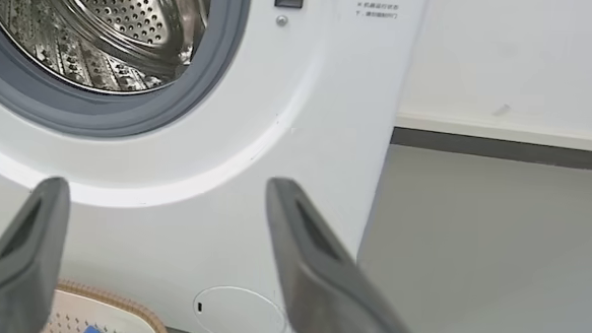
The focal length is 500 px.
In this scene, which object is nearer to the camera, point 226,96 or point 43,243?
point 43,243

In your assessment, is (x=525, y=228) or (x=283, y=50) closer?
(x=283, y=50)

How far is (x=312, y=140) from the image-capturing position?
18.31 inches

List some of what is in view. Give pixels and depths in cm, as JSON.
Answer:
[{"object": "white washing machine", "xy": [122, 208], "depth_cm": 53.6}, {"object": "dark skirting", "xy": [543, 151], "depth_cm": 114.1}]

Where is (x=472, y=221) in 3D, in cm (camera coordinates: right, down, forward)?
(29.7, 9.6, 98.7)

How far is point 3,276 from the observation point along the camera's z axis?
7.4 cm

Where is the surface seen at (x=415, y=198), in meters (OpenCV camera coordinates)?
(0.211, 0.059, 1.021)

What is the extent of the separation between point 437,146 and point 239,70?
2.540 ft

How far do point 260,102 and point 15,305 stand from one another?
40.2 centimetres

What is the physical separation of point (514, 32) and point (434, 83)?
0.506 feet

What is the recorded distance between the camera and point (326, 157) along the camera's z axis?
0.474 m

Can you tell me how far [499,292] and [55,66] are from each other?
2.377 ft

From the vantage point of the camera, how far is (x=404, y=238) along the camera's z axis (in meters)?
0.927

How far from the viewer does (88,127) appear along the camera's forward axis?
1.640 ft

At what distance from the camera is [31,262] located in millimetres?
78

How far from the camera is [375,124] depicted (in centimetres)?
45.0

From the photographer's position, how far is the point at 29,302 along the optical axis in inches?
3.04

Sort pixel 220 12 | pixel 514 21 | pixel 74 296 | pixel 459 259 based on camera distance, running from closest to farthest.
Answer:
pixel 220 12 → pixel 74 296 → pixel 459 259 → pixel 514 21
